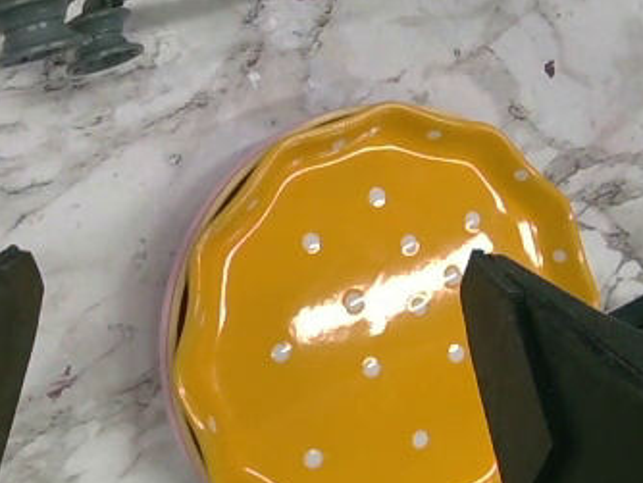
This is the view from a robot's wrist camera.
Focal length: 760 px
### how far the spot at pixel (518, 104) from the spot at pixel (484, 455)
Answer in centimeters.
17.7

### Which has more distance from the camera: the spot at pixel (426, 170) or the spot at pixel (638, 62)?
spot at pixel (638, 62)

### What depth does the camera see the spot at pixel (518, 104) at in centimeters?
39.9

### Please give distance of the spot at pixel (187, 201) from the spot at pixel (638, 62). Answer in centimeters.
27.9

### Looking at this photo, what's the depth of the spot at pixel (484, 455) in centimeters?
35.5

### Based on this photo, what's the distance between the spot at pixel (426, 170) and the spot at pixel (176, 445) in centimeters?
16.0

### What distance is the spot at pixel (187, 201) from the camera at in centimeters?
32.3

